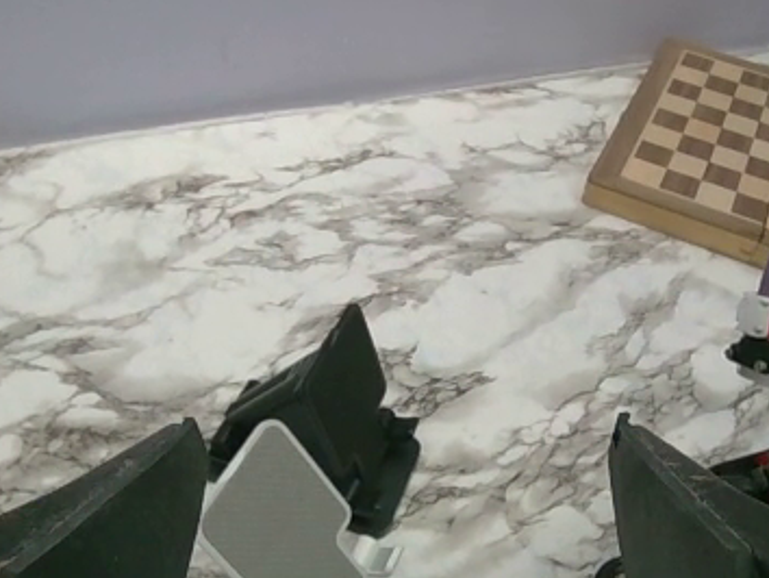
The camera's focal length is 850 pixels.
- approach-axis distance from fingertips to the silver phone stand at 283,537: 8.7 cm
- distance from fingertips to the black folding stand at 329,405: 27.8 cm
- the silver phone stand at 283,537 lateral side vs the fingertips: left
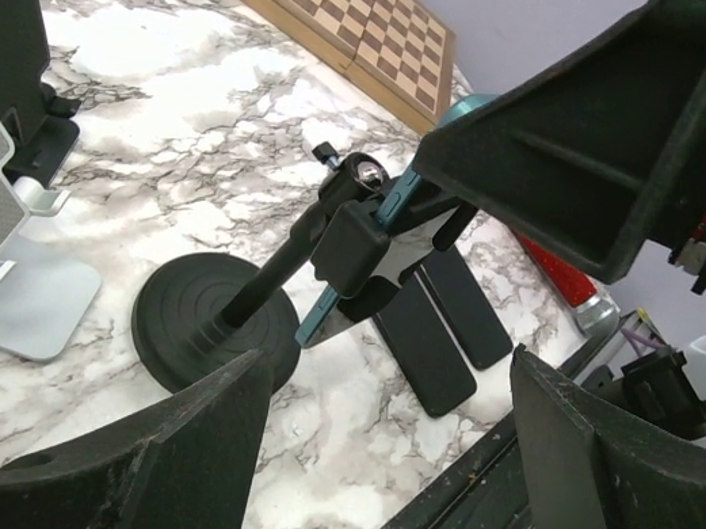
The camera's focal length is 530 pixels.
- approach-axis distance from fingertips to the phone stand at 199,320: 12.2 cm
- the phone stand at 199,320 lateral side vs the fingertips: left
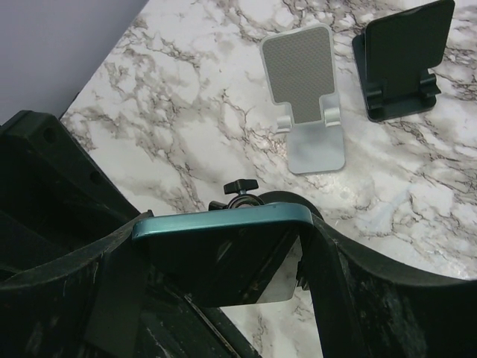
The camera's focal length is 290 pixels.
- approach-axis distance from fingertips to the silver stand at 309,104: 16.8 cm
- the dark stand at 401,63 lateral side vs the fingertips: right
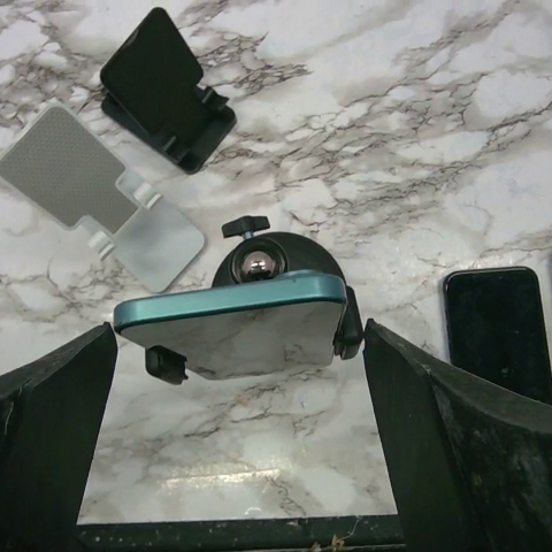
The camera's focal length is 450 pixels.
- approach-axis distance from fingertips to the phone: 0.7 cm
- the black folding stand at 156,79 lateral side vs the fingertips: left
